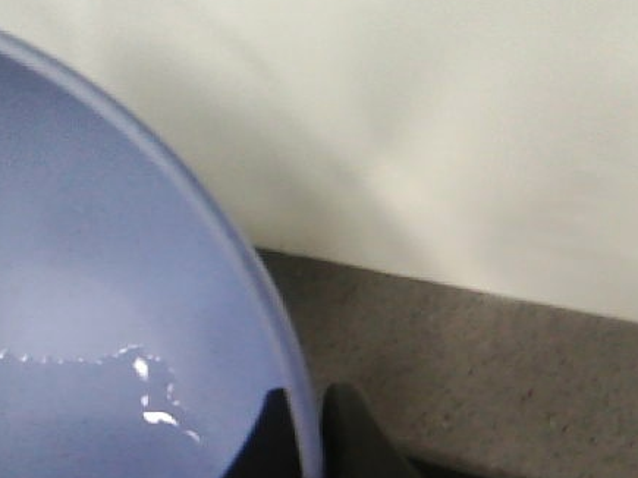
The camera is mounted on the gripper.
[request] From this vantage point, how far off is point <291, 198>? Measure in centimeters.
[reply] 40
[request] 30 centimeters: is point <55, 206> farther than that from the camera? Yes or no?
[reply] no
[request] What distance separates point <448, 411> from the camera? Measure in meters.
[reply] 0.37
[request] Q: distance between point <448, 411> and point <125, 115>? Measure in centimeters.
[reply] 28
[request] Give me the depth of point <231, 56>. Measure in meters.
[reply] 0.34
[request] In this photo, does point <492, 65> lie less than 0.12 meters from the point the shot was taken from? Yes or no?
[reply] no
